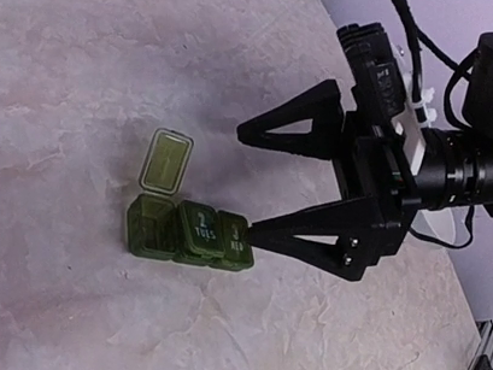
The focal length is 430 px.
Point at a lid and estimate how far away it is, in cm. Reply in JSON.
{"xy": [170, 148], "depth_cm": 26.6}
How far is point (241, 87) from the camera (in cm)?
42.5
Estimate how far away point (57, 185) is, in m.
0.239
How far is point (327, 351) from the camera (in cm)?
35.2
